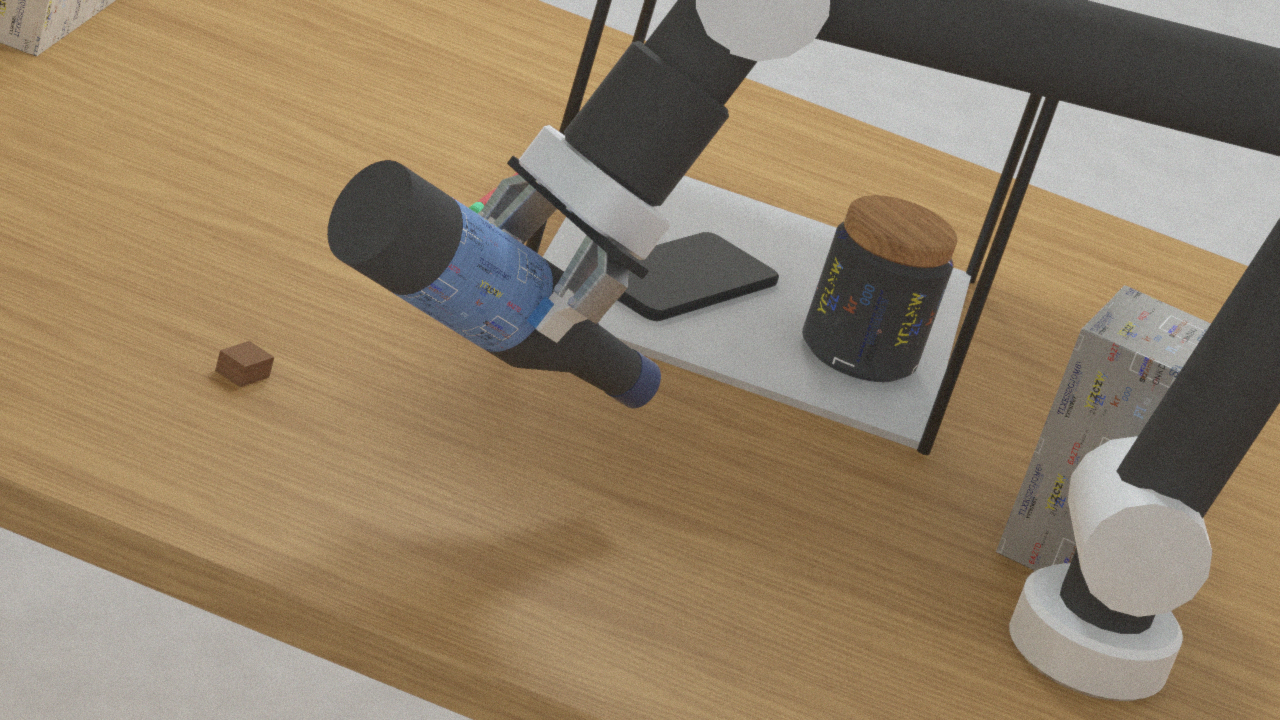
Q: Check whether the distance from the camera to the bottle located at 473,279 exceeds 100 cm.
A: Yep.
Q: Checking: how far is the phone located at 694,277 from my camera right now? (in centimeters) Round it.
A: 215
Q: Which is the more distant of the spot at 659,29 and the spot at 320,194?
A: spot at 320,194
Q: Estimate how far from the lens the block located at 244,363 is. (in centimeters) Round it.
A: 188
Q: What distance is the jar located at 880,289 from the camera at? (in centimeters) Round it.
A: 207
